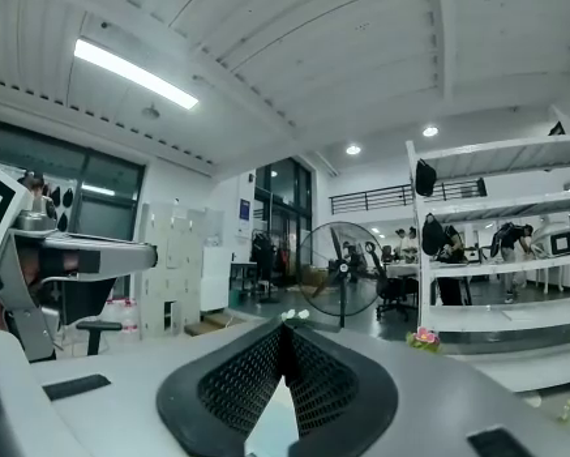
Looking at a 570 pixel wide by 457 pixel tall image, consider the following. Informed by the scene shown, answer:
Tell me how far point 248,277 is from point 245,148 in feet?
8.472

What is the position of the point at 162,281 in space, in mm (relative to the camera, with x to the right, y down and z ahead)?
(-1646, 717, 2360)

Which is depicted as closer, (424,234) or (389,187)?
(424,234)

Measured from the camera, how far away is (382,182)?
6942 mm

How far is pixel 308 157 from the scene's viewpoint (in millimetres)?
6864

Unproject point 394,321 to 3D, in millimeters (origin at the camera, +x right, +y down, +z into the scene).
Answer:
(1441, 1235, 2273)

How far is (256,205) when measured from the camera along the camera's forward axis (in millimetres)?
5182

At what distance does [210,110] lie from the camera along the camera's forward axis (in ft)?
7.002

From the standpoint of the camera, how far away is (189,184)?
10.698 ft

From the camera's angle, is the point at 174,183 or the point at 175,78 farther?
the point at 174,183

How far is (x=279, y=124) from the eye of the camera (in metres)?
2.291

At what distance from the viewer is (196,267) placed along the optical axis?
2.812 meters

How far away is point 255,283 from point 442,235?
3592mm

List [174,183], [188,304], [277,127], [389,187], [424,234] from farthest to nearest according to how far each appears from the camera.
[389,187] > [174,183] > [188,304] > [277,127] > [424,234]

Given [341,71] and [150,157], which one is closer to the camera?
[341,71]

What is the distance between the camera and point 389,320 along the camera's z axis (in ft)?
7.697

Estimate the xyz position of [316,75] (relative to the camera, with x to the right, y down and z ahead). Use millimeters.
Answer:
(316, -1535, 1659)

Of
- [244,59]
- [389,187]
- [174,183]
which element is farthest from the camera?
[389,187]

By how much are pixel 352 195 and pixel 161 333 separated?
24.540 feet

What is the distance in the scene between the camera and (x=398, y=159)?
21.523 feet

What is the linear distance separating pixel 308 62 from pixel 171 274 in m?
3.003

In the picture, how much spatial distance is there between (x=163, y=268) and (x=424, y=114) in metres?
3.689

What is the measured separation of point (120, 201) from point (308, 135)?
118.09 inches
